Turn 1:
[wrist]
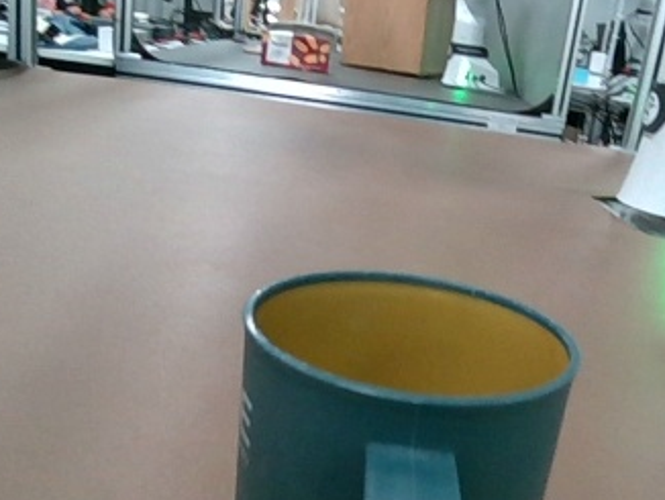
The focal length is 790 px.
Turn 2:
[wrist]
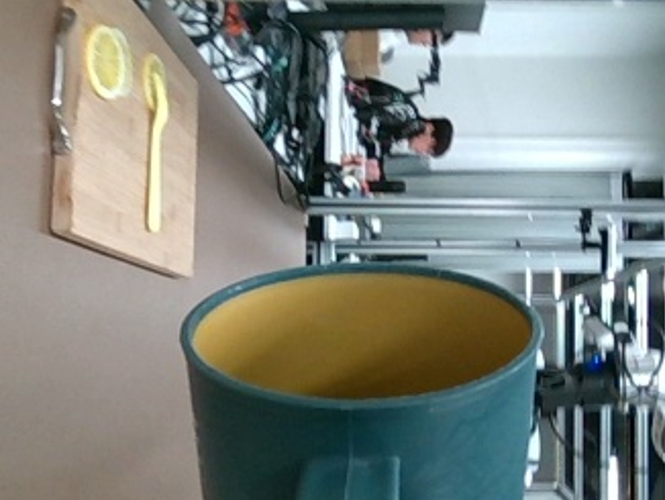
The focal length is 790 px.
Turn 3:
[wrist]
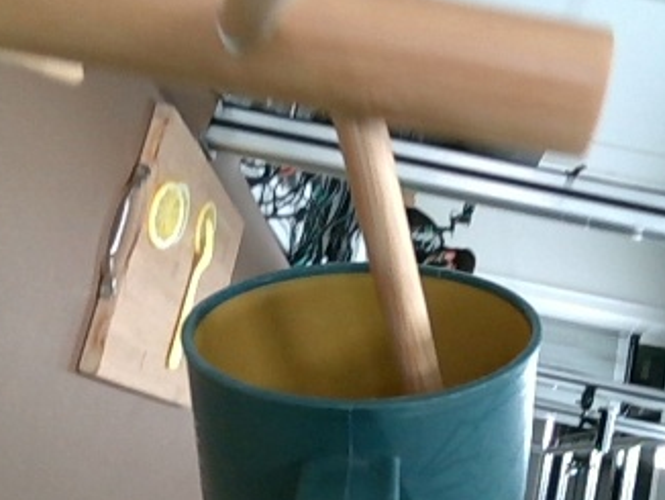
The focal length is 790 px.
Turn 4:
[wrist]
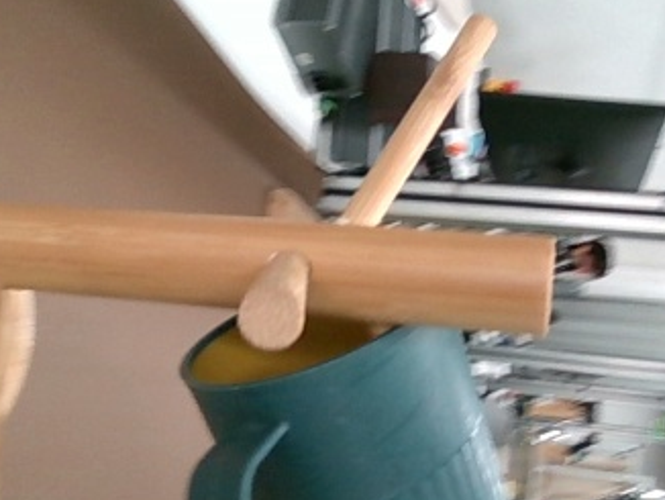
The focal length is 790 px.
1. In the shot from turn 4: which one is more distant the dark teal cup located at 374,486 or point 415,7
Point 415,7
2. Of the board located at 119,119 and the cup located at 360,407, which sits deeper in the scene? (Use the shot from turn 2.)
The board
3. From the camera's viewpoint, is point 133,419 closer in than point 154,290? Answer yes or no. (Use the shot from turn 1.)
Yes
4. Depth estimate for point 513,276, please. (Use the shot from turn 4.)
About 18.2 centimeters
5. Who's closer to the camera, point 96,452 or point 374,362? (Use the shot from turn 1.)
Point 374,362
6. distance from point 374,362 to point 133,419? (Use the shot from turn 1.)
About 13.8 centimeters
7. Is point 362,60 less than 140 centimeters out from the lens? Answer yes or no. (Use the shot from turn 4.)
Yes
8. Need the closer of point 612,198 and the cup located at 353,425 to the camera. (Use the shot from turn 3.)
The cup located at 353,425
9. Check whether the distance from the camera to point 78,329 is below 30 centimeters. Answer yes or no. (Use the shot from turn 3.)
No
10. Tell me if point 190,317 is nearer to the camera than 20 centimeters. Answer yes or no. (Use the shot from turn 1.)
No
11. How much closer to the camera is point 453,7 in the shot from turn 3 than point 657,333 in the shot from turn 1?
34.9 centimeters
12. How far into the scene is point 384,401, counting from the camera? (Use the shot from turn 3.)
About 14.1 centimeters
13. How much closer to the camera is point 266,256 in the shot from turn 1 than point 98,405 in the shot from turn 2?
16.3 centimeters
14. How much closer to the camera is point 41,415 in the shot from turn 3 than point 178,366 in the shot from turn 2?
35.1 centimeters
